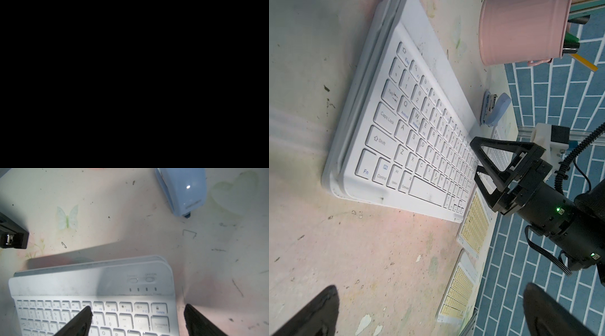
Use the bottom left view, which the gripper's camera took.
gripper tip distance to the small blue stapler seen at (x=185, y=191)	10.3 cm
